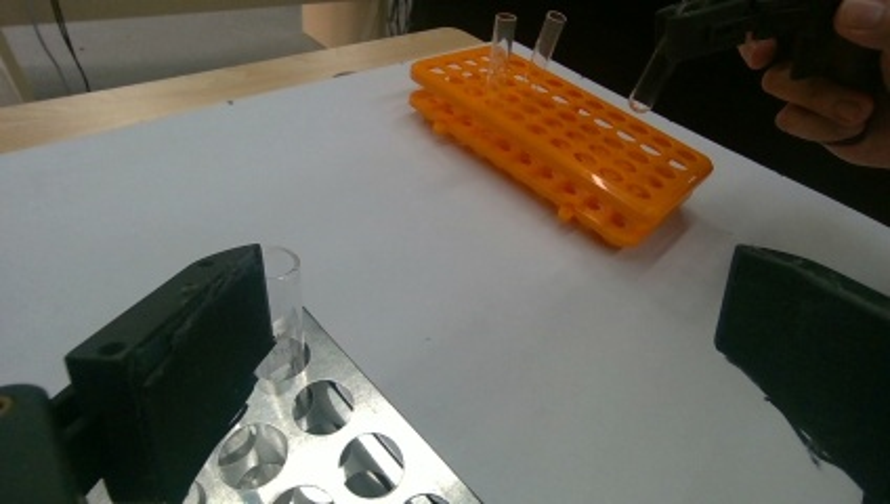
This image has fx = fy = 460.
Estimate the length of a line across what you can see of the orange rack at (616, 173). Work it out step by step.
Real span ≈ 23.8 cm
Opposite edges: (413, 69), (672, 207)
Span in pixels = √((672 − 413)² + (207 − 69)²) = 293 px
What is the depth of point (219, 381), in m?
0.073
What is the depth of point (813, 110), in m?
0.276
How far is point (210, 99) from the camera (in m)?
0.430
